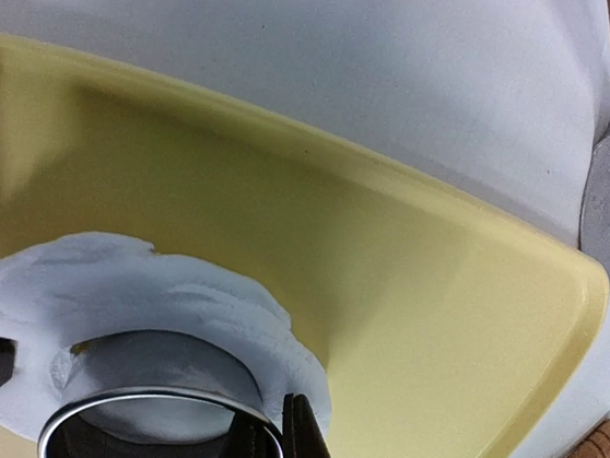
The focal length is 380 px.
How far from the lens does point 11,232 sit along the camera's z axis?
0.083 meters

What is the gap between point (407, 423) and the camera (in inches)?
5.30

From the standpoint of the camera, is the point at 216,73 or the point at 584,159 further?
the point at 584,159

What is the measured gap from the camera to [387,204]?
0.326 feet

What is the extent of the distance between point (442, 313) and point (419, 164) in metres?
0.051

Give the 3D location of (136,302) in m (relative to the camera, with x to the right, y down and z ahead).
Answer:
(-0.042, 0.019, 0.087)

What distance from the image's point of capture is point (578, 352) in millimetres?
140

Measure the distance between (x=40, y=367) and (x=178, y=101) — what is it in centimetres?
8.6

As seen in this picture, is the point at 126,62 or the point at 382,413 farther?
the point at 382,413

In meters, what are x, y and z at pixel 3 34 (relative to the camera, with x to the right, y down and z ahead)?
(-0.074, -0.049, 0.064)

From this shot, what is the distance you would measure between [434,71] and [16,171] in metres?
0.114

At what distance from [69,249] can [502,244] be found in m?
0.128

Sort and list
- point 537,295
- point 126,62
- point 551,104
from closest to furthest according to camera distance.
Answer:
1. point 126,62
2. point 551,104
3. point 537,295

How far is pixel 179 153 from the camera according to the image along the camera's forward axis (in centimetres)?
8.6

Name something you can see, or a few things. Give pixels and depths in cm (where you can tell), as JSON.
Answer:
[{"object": "steel ring cutter", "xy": [159, 421]}, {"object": "strip", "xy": [191, 290], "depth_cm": 8.9}]

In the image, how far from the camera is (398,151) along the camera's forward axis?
0.095 meters

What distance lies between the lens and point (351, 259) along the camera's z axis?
10.3 centimetres

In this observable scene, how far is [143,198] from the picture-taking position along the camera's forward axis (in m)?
0.087
